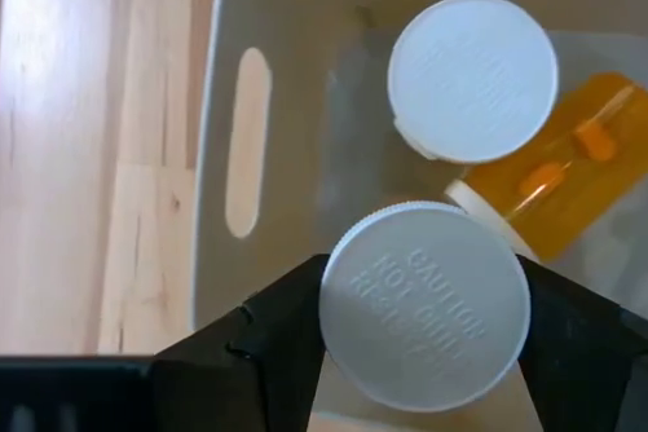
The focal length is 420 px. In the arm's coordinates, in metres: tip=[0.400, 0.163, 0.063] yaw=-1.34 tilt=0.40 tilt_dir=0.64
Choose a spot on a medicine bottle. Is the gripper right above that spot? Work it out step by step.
Medicine bottle: pixel (576, 179)
Where the gripper would land: (422, 275)
Error right in the image: about 0.049 m
Error up in the image: about 0.028 m
Image right, in the arm's axes = (cos(yaw), sin(yaw)) = (cos(-1.34), sin(-1.34)) = (0.229, -0.973)
Image up, in the arm's axes = (-sin(yaw), cos(yaw)) = (0.973, 0.229)
Move = error right * image right + error up * image up = 0.049 * (0.229, -0.973) + 0.028 * (0.973, 0.229) = (0.038, -0.041) m
Goal = tip + move = (0.400, 0.163) + (0.038, -0.041) = (0.438, 0.122) m
Distance to move = sqrt(0.038^2 + (-0.041)^2) = 0.056 m
Lined up (within 0.02 m)? 0.056 >= 0.02, so no
